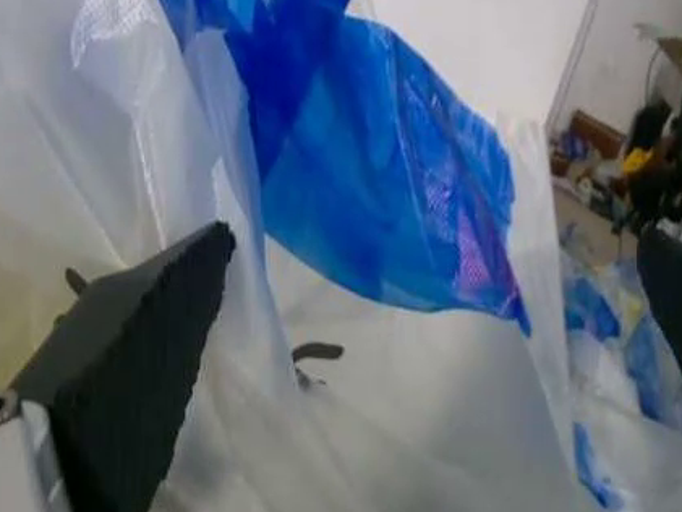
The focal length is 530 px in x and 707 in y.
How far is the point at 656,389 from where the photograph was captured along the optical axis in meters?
0.714

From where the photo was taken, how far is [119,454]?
84 millimetres

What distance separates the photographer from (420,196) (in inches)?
5.68

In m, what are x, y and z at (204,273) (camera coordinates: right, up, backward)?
(-0.028, -0.003, -0.115)

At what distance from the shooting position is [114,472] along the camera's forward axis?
0.082 meters

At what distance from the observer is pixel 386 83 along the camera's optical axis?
0.148 metres

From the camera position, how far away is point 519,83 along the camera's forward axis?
0.500 meters

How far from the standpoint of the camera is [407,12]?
1.232 ft

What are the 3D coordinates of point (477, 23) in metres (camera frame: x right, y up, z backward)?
(0.116, 0.147, -0.431)

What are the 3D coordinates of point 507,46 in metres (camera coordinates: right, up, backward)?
(0.155, 0.145, -0.468)

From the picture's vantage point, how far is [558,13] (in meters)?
0.498

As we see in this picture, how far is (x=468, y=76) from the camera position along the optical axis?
448 mm
